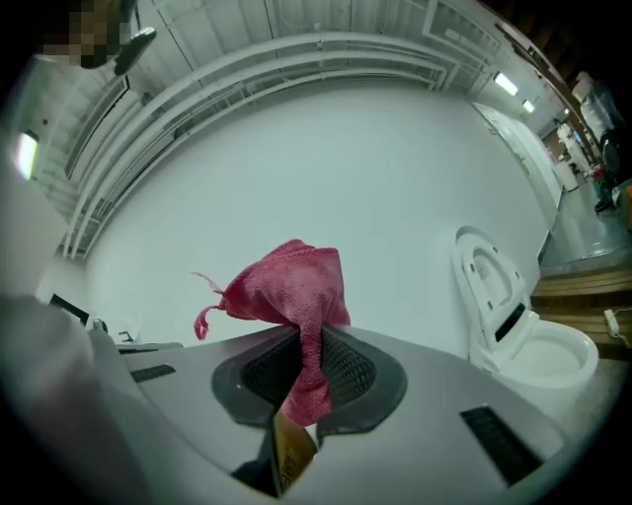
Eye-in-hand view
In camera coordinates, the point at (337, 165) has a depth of 764 millimeters.
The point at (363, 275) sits 642 millimeters from the camera.
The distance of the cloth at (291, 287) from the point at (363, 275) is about 613 millimeters.
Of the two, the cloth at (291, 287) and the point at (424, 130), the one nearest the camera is the cloth at (291, 287).
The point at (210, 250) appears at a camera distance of 724 millimeters.
